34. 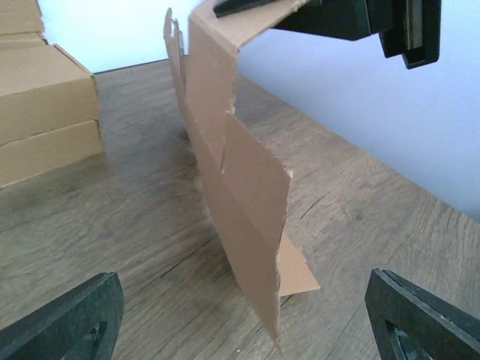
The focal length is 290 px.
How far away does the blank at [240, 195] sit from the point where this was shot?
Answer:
approx. 168 mm
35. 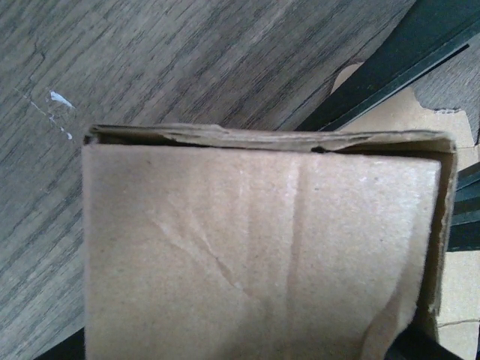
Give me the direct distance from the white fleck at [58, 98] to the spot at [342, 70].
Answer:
approx. 141 mm
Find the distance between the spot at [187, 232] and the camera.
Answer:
approx. 45 mm
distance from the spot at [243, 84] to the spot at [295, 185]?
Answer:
approx. 113 mm
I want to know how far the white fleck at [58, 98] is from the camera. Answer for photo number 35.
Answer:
approx. 140 mm
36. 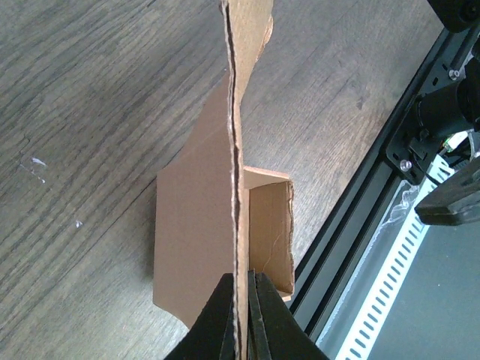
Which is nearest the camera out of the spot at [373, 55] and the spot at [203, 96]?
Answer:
the spot at [203, 96]
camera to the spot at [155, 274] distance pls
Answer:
approx. 243 mm
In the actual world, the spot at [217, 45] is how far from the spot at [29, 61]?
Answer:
approx. 181 mm
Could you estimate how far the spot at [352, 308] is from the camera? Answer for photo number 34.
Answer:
approx. 314 mm
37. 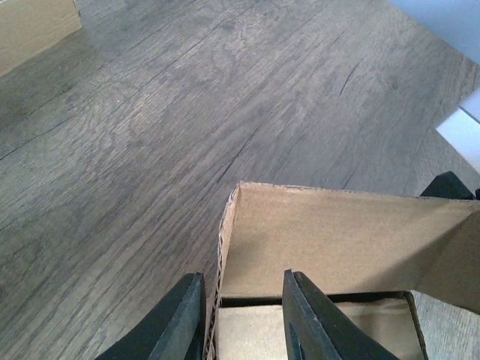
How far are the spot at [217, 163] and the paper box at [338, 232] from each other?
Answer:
approx. 171 mm
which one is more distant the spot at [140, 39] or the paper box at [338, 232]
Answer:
the spot at [140, 39]
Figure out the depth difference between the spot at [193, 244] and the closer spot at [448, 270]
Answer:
approx. 104 mm
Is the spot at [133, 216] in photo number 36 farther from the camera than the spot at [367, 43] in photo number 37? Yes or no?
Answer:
no
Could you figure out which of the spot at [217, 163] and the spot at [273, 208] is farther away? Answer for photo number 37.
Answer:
the spot at [217, 163]
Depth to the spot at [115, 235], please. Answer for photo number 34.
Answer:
approx. 316 mm
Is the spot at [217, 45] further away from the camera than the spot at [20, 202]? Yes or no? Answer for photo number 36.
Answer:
yes
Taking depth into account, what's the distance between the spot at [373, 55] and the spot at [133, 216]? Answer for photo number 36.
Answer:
approx. 373 mm
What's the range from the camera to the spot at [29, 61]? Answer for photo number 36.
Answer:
approx. 261 mm
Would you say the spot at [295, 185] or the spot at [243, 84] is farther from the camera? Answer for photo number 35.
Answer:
the spot at [243, 84]
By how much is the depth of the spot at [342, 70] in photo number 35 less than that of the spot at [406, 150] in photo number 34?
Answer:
394 mm
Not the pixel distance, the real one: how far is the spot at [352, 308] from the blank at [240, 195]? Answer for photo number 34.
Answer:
approx. 228 mm
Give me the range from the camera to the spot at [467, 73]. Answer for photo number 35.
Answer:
approx. 157 mm
